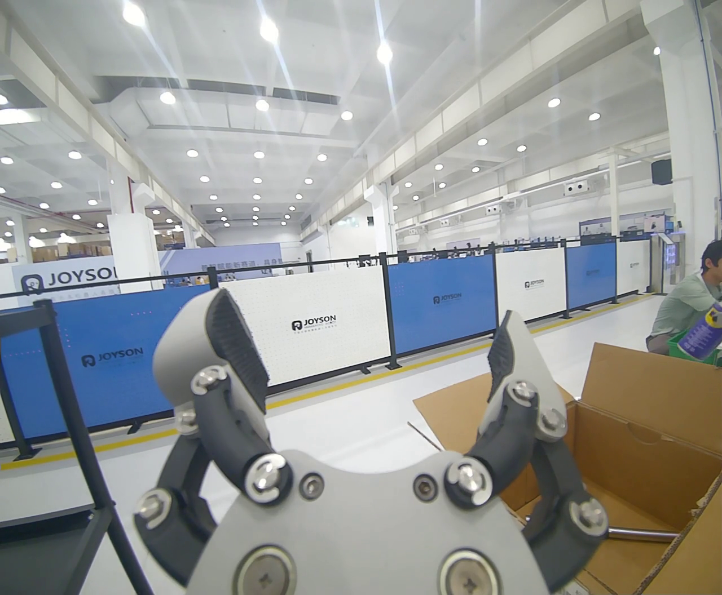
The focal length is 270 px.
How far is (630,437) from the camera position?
413 millimetres

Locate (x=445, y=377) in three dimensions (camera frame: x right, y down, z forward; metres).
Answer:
(0.670, 0.702, 2.351)

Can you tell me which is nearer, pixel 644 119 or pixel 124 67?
pixel 124 67

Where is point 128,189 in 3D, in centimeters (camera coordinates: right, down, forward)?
(-485.8, -218.8, 516.8)

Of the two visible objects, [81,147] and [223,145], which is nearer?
[81,147]

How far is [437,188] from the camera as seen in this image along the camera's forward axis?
829.6 cm

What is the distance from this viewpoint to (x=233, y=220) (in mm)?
7435

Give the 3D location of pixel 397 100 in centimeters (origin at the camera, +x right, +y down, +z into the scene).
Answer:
(65.1, -447.9, 595.5)

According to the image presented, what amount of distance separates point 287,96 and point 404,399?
6174 mm

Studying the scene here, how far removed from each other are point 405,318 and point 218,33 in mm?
5300

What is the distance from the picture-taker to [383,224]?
7.769 meters

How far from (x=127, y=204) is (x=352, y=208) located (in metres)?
5.364

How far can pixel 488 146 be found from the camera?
729.1 centimetres

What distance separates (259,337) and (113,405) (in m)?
1.134

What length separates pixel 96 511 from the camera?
15.49 inches

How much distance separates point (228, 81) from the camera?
473.7cm

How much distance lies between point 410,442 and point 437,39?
6539 mm

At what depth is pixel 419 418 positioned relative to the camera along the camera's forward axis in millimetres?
1814

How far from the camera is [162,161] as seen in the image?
20.254 feet

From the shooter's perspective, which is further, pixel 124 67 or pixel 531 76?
pixel 531 76

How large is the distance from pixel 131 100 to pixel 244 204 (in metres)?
3.246

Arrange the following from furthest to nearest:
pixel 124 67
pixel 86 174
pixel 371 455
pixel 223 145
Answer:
pixel 223 145
pixel 86 174
pixel 124 67
pixel 371 455

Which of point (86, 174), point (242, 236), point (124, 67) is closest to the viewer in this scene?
point (124, 67)
